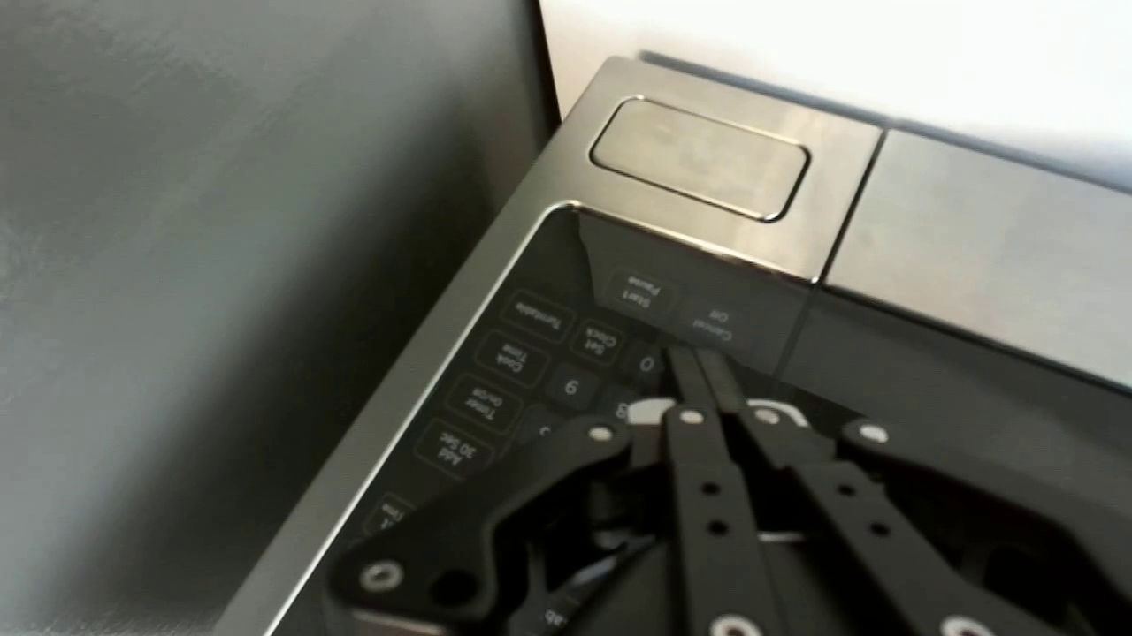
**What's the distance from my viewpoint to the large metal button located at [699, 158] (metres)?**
0.20 metres

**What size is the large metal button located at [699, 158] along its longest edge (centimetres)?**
6 centimetres

